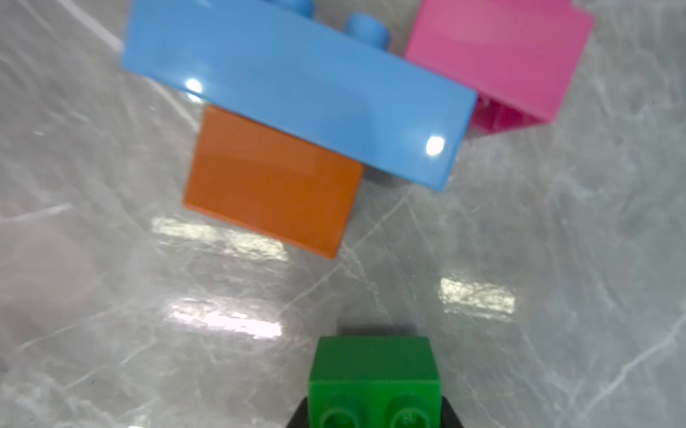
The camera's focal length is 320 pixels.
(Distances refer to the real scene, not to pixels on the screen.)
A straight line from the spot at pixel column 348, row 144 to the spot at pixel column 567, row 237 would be 77 mm long.
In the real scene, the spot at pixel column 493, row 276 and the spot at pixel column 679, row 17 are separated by 85 mm, point to point.
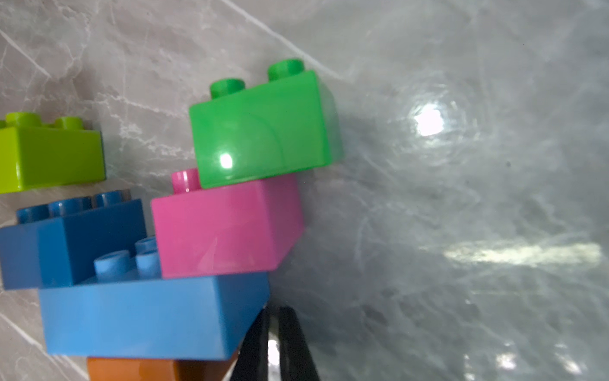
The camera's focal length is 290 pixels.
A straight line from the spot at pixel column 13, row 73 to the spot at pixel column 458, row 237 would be 193 mm long.
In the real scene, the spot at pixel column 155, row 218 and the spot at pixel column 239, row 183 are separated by 25 mm, point to point.
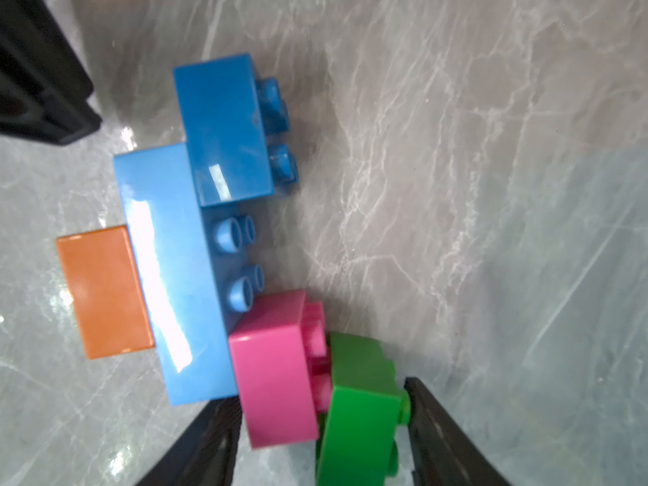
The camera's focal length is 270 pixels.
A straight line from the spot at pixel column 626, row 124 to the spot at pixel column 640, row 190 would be 23 mm long.
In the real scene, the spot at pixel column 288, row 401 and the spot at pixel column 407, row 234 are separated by 65 mm, point to point.
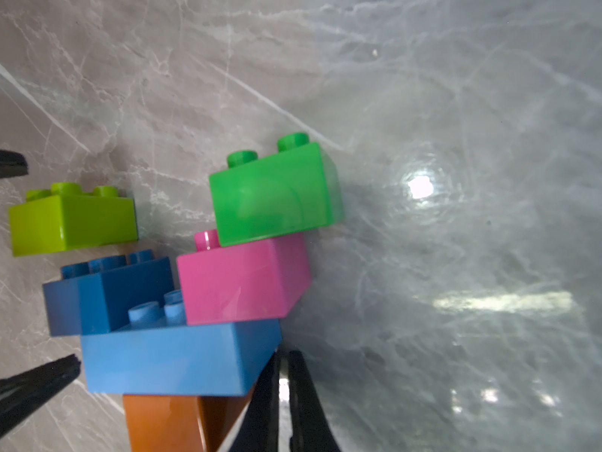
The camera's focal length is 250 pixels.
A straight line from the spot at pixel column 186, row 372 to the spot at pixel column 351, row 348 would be 56 mm long.
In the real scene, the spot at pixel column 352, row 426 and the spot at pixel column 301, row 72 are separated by 122 mm, point to point.
